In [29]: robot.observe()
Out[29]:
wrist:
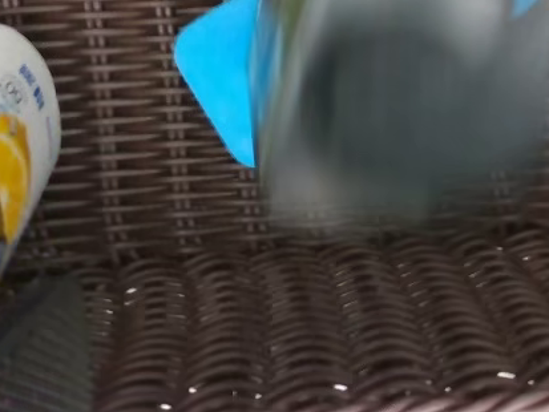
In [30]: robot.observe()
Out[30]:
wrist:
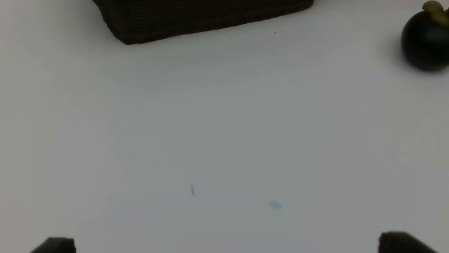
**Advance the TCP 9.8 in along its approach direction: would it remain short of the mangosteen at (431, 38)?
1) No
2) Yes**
2

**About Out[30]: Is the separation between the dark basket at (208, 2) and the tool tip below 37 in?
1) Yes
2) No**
1

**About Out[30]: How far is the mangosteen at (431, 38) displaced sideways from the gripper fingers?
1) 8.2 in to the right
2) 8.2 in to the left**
1

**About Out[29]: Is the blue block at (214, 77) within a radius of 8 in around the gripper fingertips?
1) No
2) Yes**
2

